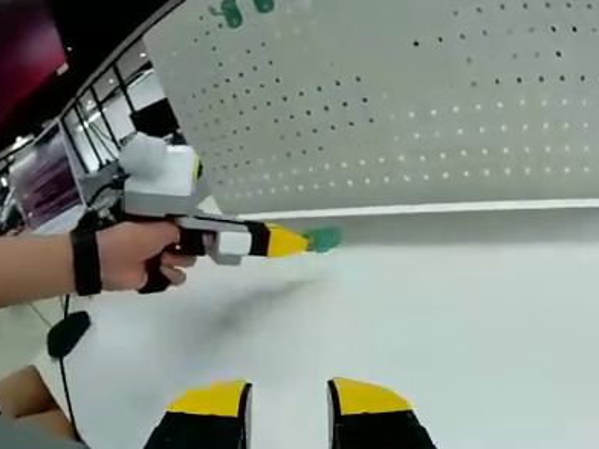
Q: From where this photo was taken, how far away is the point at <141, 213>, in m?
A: 0.266
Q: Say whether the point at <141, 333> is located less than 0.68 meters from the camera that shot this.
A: Yep.
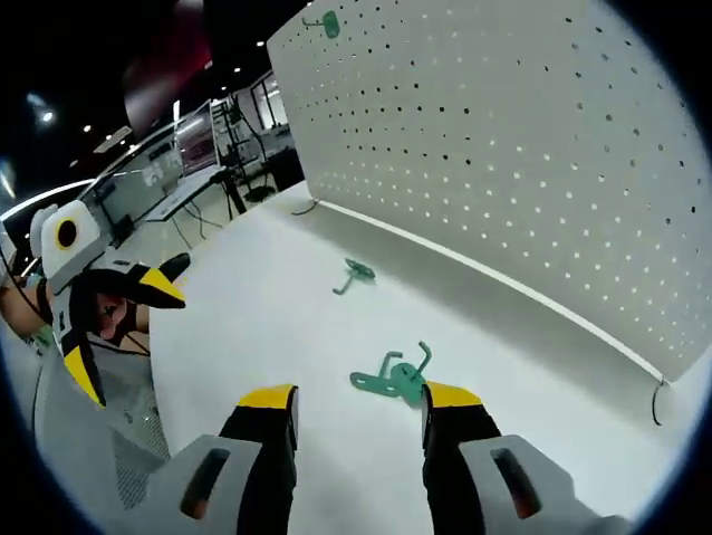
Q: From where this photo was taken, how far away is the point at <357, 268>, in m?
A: 0.283
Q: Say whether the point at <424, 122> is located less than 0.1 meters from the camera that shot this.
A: Nope.
